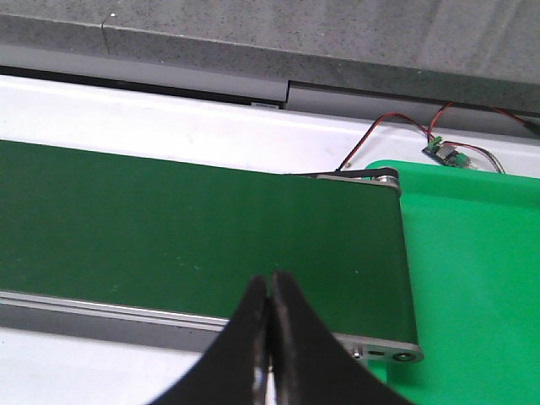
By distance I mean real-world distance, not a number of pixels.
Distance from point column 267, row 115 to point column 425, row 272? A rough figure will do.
The distance is about 11 inches.
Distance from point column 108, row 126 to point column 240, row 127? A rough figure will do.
The distance is about 6 inches.
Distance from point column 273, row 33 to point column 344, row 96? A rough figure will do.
The distance is about 5 inches.
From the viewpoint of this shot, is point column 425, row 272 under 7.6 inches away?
nope
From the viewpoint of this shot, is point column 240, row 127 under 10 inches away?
nope
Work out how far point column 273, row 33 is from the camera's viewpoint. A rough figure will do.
I'd estimate 20 inches.
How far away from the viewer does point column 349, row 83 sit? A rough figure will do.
Looks like 20 inches.
